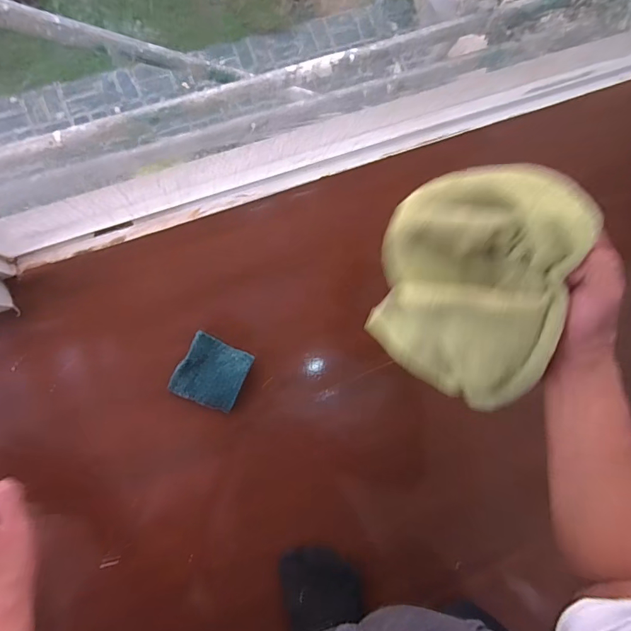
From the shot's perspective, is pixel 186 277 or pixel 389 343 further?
pixel 186 277

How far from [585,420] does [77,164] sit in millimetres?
1125

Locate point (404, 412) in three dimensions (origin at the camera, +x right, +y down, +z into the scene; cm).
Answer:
(14.1, 15.8, 67.8)

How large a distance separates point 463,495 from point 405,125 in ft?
1.676

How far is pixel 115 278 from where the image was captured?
49.9 cm

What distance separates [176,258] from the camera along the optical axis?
55.2cm

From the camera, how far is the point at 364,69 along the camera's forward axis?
3.960 ft

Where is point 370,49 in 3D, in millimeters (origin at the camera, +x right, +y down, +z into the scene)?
(147, -730, 1207)

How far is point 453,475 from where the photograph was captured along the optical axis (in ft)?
2.055

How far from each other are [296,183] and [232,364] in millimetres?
225

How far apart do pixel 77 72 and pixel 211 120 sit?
1698 mm

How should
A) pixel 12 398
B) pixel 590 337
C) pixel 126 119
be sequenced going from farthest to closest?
pixel 126 119
pixel 12 398
pixel 590 337

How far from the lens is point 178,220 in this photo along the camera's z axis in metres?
0.464

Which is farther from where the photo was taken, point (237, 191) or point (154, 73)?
point (154, 73)

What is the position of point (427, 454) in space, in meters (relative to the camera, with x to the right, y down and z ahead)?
(0.173, 0.220, 0.658)

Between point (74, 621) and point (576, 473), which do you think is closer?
point (576, 473)

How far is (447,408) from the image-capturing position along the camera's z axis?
2.085 ft

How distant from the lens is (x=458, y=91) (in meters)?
0.546

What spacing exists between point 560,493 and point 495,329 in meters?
0.150

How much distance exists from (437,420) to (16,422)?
1.841 feet

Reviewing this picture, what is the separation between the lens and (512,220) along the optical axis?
315mm

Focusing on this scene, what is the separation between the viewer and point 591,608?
24.9 cm

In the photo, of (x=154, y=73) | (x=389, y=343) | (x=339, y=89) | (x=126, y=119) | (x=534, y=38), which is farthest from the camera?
(x=154, y=73)
